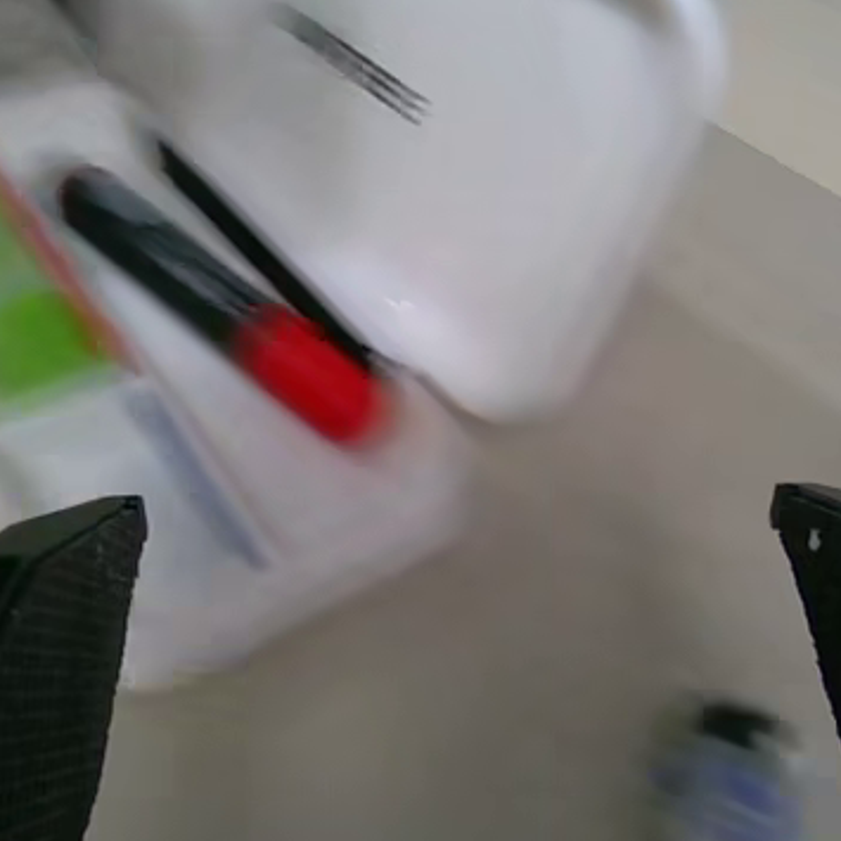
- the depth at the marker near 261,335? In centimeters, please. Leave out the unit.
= 20.3
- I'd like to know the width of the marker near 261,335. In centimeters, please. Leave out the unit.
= 1.6
